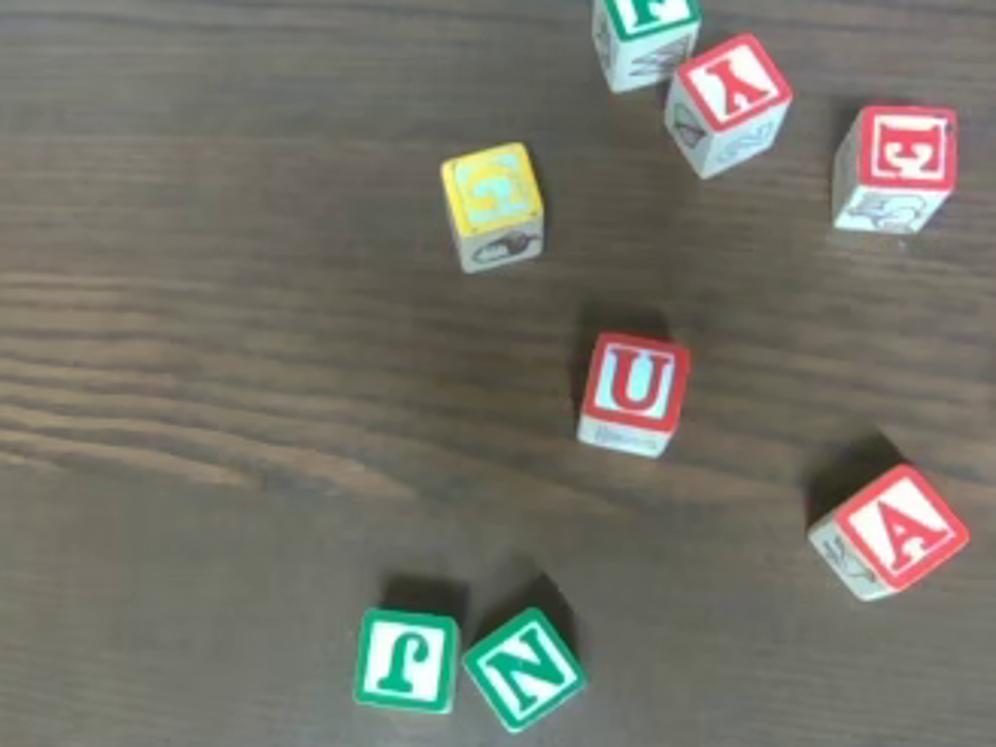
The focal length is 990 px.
- Compared with the green-edged block at column 523, row 669, does the yellow block at column 490, row 177 have more room between it and the photo's bottom edge?
- yes
- If a level laser beam moves upward across the image from its bottom, which of the green-framed cube at column 645, row 25 or the yellow block at column 490, row 177 does it cross first?
- the yellow block
- Trimming the image upward from its lower edge, which of the green-edged block at column 523, row 669 or the green-framed cube at column 645, row 25 is the first to be trimmed off?
- the green-edged block
